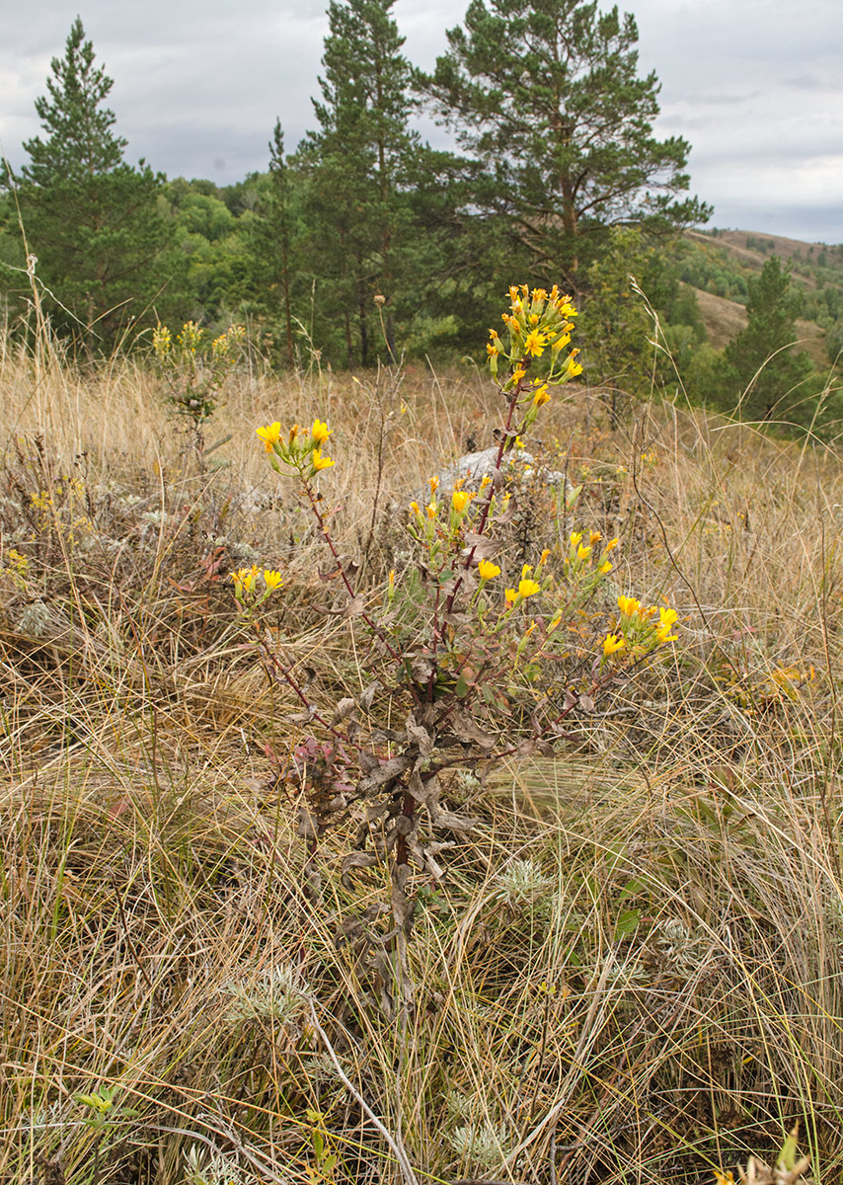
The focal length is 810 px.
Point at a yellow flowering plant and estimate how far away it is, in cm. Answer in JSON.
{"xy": [453, 636], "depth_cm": 65.9}
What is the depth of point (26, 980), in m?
0.674
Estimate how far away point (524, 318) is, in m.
0.629
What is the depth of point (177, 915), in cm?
76.3
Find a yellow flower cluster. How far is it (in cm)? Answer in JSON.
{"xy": [534, 342], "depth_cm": 62.3}
